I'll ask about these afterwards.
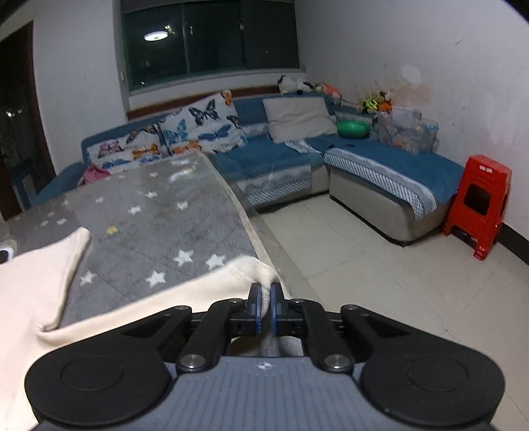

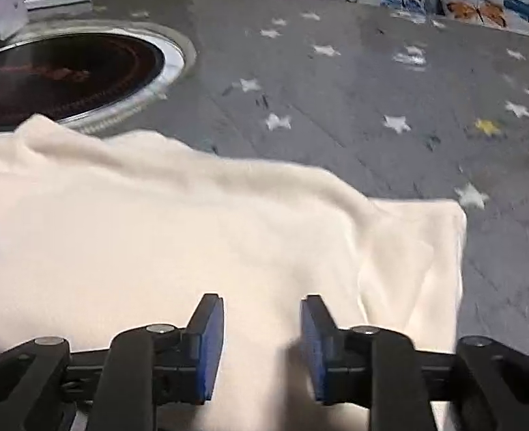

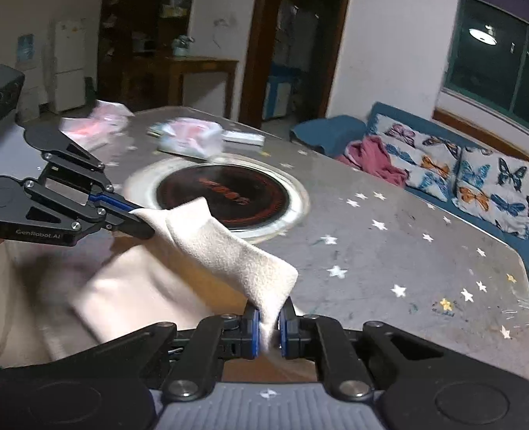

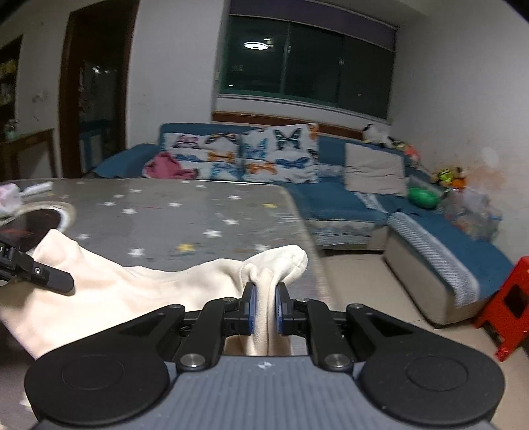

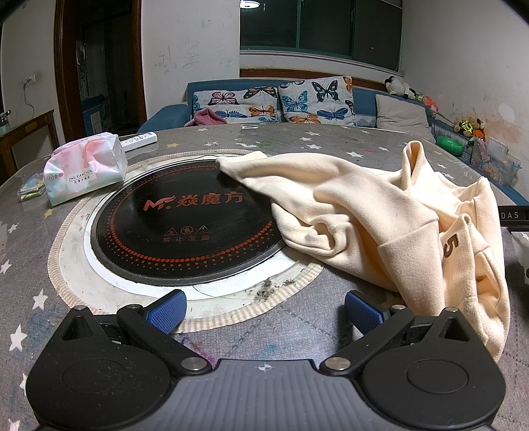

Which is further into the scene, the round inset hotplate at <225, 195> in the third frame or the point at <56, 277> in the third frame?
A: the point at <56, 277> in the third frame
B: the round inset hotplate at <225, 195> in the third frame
B
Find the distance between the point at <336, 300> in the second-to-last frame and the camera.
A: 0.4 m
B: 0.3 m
B
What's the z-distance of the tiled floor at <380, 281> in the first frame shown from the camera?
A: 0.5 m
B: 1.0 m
B
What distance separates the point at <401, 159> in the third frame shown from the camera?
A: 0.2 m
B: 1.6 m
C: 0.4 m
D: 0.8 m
B
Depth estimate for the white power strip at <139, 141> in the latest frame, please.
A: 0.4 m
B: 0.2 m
A
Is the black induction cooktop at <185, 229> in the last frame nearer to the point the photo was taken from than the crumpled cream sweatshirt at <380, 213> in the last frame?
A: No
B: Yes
A
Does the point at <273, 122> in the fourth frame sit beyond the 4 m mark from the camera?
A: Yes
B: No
B
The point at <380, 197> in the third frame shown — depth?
0.6 m.
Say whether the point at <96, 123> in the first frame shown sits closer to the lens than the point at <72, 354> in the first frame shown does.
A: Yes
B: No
B
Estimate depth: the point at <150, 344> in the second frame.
0.1 m.
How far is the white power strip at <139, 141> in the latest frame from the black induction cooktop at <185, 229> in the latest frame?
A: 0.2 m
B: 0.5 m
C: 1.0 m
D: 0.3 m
D
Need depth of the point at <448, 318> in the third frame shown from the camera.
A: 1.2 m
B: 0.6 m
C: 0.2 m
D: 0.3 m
D
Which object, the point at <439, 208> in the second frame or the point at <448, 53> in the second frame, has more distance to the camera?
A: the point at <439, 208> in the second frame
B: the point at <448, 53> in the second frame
B
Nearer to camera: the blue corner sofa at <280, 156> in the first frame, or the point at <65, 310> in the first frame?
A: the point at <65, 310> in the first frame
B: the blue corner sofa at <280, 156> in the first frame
A
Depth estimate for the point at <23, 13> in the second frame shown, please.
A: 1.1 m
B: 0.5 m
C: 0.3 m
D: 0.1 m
B
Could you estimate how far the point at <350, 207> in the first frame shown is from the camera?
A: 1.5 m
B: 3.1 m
A
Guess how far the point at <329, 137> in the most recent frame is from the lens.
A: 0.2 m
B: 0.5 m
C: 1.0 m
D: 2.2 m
B
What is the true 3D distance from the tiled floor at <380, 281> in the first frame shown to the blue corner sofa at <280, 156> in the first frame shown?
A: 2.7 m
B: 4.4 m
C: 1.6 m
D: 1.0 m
D
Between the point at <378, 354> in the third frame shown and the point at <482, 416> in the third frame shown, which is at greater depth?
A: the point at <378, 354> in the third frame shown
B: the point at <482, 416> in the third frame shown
A
